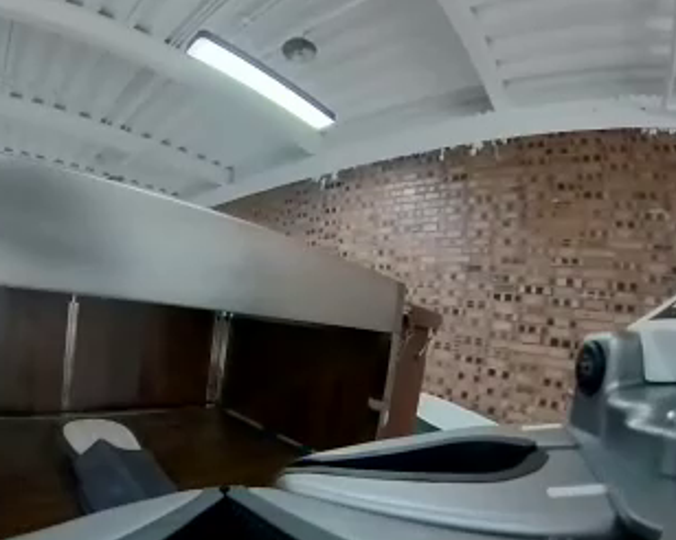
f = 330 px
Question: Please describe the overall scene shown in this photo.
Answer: The photo shows a tilted view of an indoor space with a white ribbed ceiling, a bright elongated light and a patterned brick wall. A unit with a pale upper panel and dark brown compartments occupies the left side, with a grey object with a pale rounded end in front of it. Silver and black parts of the gripper appear along the lower edge and at the right.

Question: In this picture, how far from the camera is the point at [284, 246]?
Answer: roughly 0.3 m

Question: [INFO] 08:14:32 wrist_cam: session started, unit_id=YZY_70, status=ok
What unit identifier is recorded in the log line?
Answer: The recorded unit identifier is YZY_70.

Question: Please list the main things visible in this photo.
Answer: Ceiling light, brick wall, cabinet-like unit, grey-and-white object, gripper parts

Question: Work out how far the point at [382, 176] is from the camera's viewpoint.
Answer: roughly 3.0 m

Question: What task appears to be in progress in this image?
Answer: The gripper appears to be positioned beside an open shelf or cabinet, although the exact task is not clear.

